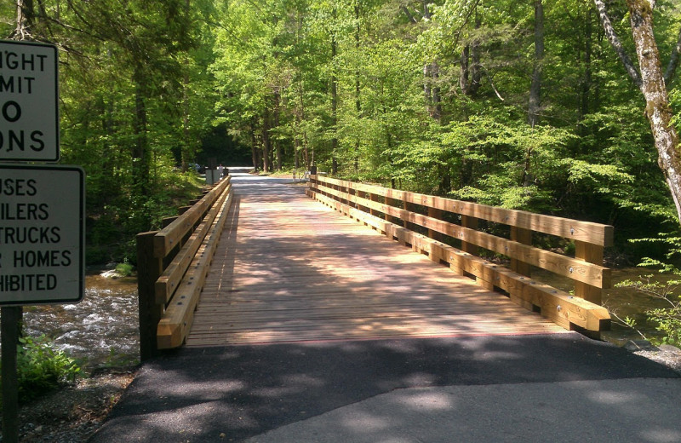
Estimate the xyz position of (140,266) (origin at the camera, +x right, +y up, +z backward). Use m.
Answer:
(-1.57, -0.35, -4.53)

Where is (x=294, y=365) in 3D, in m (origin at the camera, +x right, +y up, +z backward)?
(-0.34, -1.09, -4.35)

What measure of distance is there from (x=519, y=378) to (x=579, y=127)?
16559mm

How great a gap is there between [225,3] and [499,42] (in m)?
23.7

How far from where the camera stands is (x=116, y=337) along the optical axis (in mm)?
9117

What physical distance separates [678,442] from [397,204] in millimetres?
17055

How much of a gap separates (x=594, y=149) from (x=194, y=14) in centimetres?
1301

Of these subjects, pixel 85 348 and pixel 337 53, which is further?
pixel 337 53

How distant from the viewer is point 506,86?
22422 mm

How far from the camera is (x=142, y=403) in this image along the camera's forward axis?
12.1ft

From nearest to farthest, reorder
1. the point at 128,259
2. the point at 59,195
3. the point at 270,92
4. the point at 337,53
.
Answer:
the point at 59,195 < the point at 128,259 < the point at 337,53 < the point at 270,92

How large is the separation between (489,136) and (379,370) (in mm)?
13866

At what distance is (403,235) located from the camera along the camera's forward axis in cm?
1048

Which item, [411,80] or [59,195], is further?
[411,80]

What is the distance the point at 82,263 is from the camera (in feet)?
8.04

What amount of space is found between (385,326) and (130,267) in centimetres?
1143

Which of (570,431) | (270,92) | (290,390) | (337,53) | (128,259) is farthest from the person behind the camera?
(270,92)

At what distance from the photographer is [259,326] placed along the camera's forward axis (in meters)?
5.42

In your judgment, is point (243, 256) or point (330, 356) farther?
point (243, 256)

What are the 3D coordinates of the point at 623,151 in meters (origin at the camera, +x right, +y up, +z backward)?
(8.18, 2.03, -16.70)

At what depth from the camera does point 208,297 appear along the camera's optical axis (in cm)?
655

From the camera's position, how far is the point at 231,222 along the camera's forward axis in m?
14.7

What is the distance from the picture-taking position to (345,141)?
24.6 meters
